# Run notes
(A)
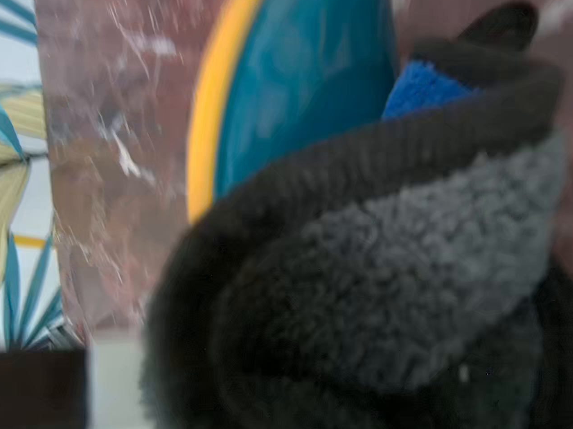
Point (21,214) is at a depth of 530 mm.
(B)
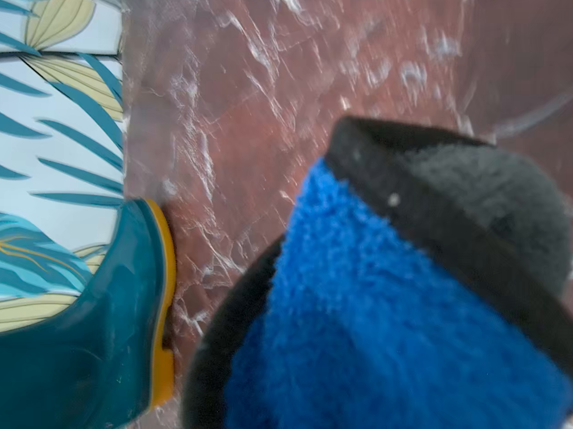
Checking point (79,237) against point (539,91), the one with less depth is point (539,91).
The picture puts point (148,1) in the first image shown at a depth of 274 mm.
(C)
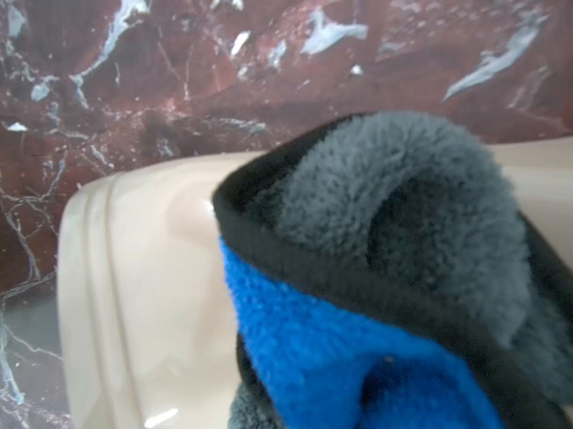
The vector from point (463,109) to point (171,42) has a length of 128 mm.
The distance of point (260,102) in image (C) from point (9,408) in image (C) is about 298 mm.
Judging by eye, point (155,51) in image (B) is 410 mm from the camera.
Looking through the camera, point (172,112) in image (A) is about 266 mm away.
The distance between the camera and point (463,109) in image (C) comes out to 105 mm.
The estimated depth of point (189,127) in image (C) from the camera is 153 mm.
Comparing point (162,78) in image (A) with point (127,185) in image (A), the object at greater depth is point (127,185) in image (A).
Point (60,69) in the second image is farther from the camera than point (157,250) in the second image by 139 mm.
